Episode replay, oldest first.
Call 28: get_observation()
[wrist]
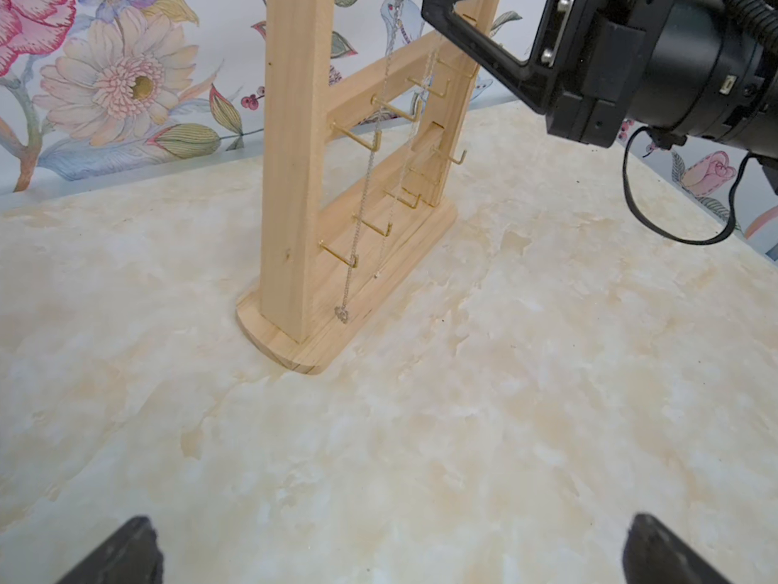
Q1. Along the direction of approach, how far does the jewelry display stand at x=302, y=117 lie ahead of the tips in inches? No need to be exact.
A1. about 7 inches

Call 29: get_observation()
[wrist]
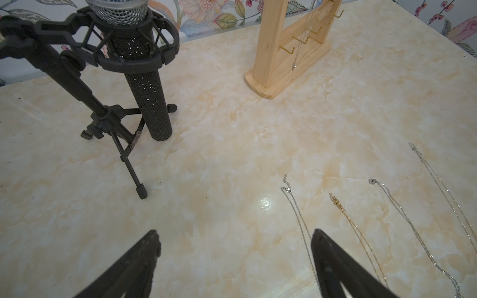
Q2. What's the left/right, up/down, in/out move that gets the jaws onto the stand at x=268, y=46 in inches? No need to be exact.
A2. right 2 inches, up 4 inches, forward 10 inches

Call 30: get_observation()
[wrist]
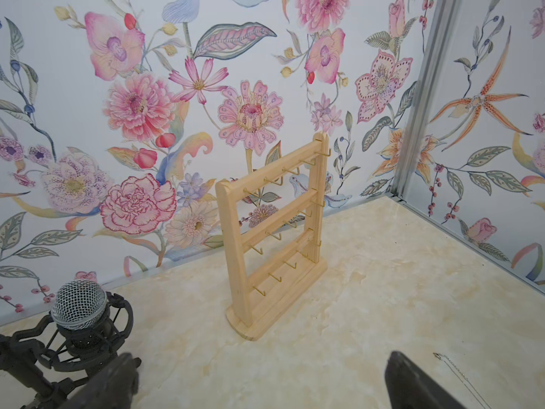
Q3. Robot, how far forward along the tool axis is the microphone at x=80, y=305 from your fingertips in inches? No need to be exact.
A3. about 6 inches

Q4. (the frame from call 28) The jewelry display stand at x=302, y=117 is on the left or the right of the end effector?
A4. left

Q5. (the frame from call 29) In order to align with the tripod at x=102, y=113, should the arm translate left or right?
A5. left

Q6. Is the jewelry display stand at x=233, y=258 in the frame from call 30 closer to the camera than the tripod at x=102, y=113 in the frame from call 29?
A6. no

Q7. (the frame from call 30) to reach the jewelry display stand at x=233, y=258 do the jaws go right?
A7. no

